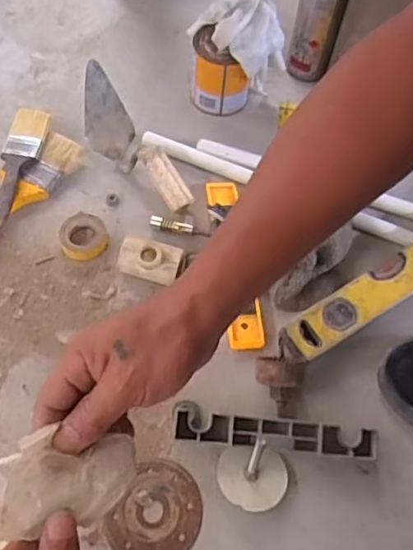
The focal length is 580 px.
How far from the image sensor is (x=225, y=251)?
1.197 ft

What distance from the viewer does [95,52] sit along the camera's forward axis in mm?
881

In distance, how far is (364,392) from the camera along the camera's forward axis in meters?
0.644

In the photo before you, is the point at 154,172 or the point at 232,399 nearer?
the point at 232,399

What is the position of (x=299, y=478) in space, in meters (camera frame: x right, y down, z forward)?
(0.091, 0.198, 0.598)

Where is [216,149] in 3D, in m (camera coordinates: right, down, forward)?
(0.014, -0.173, 0.770)

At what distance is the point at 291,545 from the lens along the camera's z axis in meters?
0.577

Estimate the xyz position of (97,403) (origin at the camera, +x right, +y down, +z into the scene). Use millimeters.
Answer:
(-66, 76, 361)

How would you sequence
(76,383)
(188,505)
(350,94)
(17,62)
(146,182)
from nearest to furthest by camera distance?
1. (350,94)
2. (76,383)
3. (188,505)
4. (146,182)
5. (17,62)

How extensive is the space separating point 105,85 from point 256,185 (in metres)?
0.482

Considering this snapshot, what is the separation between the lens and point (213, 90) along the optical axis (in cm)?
77.7

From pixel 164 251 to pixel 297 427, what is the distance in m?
0.231

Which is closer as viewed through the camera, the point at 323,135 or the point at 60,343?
the point at 323,135

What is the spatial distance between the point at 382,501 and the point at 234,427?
164mm

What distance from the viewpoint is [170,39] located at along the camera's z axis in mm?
915

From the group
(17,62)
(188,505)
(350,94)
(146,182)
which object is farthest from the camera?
(17,62)

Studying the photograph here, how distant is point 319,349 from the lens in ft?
2.070

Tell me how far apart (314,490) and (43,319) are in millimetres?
337

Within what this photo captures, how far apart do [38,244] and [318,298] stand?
34.3cm

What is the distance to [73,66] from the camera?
857mm

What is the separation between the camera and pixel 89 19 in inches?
36.03

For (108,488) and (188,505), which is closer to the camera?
(108,488)

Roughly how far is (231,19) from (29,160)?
0.317 meters
